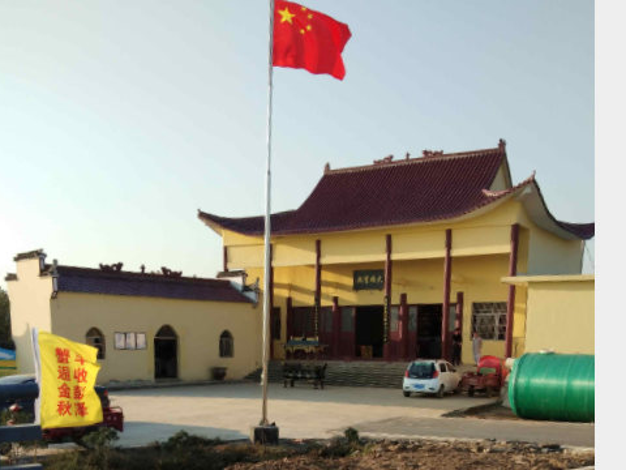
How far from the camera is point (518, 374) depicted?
13121 millimetres

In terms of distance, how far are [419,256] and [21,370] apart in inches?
517

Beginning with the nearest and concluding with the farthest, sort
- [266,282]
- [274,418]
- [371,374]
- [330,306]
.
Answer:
[266,282], [274,418], [371,374], [330,306]

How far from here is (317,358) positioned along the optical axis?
24933mm

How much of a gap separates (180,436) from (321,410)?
602cm

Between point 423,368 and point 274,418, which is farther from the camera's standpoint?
point 423,368

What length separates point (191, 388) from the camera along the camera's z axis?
21412mm

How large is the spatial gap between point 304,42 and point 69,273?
12.6m

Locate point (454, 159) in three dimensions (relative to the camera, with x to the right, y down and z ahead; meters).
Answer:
(5.25, -2.79, 26.36)

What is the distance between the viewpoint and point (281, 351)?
28.0 meters

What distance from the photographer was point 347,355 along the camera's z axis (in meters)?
26.2

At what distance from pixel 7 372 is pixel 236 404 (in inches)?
331

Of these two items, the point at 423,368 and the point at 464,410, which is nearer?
the point at 464,410

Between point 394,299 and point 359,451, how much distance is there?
678 inches

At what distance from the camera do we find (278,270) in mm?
28434

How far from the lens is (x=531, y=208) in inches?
876

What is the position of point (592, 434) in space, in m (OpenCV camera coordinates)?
(4.18, 2.98, 10.72)

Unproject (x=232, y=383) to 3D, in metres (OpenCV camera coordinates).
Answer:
(-2.77, 5.11, 24.09)

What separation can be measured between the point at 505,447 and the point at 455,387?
33.3 ft

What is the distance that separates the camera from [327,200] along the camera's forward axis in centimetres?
2771

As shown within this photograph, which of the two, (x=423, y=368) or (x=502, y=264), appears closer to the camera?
(x=423, y=368)

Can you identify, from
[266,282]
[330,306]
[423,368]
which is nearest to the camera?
[266,282]

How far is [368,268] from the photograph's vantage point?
26520 mm
